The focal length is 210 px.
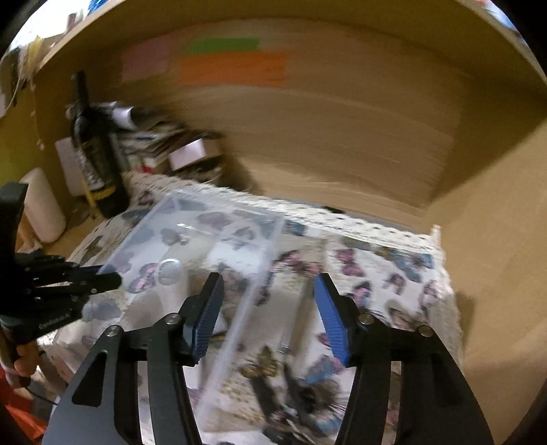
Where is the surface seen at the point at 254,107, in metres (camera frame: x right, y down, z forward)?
(-0.024, -0.208, 0.326)

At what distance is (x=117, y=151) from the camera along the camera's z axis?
0.29 metres

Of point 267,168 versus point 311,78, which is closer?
point 311,78

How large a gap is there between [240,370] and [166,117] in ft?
1.50

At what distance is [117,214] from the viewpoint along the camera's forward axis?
33.6 centimetres

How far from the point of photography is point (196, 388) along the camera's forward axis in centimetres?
15.0

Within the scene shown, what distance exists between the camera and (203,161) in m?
0.37

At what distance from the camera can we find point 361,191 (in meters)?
0.37

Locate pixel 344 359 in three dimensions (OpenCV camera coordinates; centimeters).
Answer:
(2.8, 4.7, 6.2)

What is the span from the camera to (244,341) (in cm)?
20.3

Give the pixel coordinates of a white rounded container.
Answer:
(41, 205)

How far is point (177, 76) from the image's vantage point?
0.996 feet

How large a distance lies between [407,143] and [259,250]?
0.31 metres

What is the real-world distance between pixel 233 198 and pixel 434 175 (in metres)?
0.37

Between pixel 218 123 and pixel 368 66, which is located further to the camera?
pixel 218 123

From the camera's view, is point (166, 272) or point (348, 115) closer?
point (166, 272)

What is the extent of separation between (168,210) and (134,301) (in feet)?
0.43

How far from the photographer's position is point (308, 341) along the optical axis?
208mm
